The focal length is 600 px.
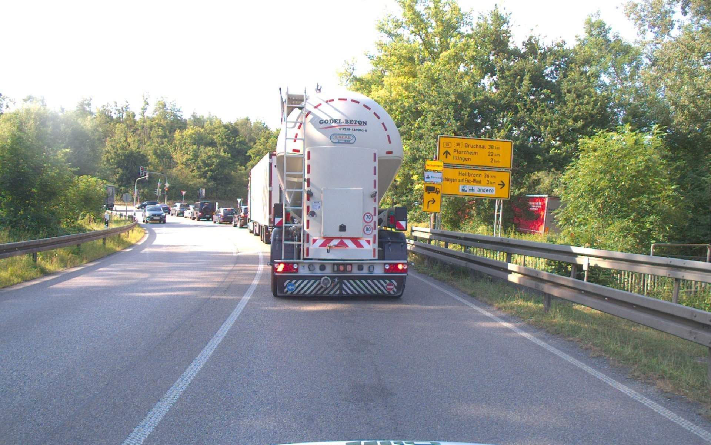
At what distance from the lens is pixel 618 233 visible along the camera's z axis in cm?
1780

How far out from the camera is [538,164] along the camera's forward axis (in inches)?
1055

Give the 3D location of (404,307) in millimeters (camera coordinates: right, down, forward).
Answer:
(748, 1470, 10376)

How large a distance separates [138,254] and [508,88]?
18.6m

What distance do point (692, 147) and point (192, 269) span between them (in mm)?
29314

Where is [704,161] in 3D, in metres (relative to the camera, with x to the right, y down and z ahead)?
(17.91, -2.84, 31.22)

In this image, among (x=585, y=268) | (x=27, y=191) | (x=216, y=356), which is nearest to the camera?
(x=216, y=356)

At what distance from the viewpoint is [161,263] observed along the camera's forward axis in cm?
1760

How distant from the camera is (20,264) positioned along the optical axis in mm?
14133

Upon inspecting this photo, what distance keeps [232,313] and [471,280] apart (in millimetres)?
5960

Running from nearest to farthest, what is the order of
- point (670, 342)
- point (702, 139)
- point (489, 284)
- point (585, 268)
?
point (670, 342)
point (585, 268)
point (489, 284)
point (702, 139)

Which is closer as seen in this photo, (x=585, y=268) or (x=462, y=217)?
(x=585, y=268)

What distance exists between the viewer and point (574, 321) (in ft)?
28.4

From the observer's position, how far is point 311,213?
1086 centimetres

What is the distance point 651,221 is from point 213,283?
14.2 m

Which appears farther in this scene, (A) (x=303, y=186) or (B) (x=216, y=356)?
(A) (x=303, y=186)

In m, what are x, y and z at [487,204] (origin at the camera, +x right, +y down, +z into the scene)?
(5.58, -0.62, 26.46)

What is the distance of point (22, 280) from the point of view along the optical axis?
13018 millimetres

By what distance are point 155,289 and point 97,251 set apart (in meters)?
9.96

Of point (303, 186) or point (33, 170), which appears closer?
point (303, 186)

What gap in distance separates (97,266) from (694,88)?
29.9 meters

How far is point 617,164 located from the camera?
18424 mm

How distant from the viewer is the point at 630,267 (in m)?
10.5
